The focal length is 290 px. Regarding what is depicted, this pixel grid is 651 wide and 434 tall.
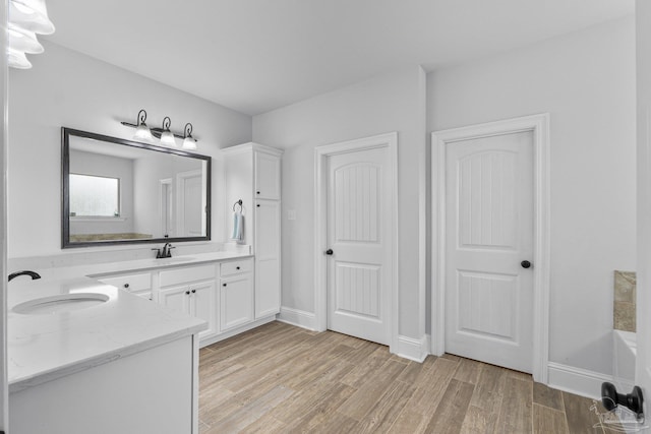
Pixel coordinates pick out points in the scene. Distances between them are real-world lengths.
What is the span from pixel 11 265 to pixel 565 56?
435 cm

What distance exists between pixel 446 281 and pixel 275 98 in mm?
2689

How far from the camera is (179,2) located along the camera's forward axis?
1932mm

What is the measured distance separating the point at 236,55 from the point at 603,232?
3.15 metres

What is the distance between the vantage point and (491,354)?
2.51 metres

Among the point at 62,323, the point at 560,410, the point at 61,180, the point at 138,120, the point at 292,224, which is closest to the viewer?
the point at 62,323

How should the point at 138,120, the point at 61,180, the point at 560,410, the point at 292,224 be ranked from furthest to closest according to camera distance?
the point at 292,224 > the point at 138,120 > the point at 61,180 > the point at 560,410

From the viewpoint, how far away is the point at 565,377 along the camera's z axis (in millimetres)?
2152

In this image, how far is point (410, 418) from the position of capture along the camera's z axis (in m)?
1.85

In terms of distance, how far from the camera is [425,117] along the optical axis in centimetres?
277

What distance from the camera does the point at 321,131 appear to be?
3.30 m

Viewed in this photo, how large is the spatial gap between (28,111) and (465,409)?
3795mm

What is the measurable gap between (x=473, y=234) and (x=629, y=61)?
1.55 metres

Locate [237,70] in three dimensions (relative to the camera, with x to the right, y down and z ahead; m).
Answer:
(-0.84, -1.39, 2.79)

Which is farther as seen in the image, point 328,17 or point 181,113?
point 181,113

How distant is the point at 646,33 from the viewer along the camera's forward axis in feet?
1.76

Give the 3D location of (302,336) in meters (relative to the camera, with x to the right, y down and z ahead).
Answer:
(-0.24, 1.28, 3.12)

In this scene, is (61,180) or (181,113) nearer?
(61,180)

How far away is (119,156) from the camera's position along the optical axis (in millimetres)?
2756

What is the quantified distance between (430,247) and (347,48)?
1.89 meters

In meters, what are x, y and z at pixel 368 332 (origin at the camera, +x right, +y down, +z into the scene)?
(0.45, 1.19, 3.02)

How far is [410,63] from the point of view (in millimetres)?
2637
